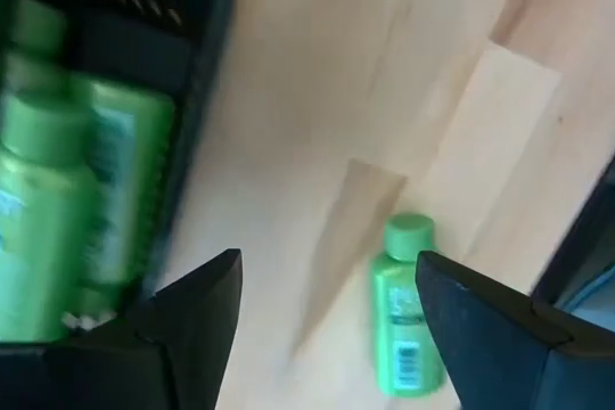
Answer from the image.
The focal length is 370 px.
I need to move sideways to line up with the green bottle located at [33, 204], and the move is 9.8 cm to the left.
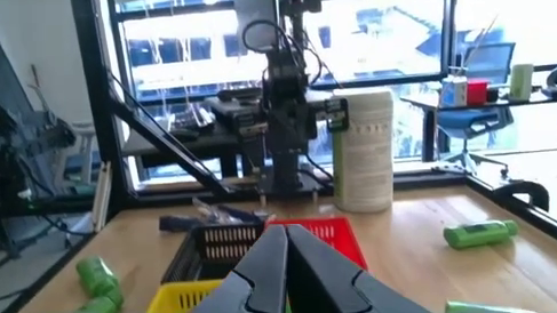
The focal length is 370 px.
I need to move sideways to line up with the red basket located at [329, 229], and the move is 9.4 cm to the right.
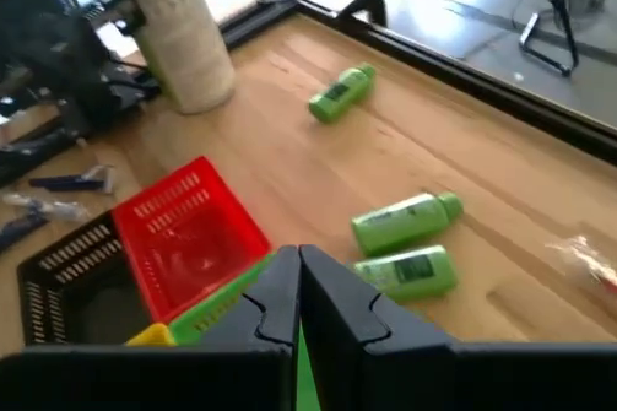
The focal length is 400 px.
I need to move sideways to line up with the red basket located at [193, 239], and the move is 9.0 cm to the left.
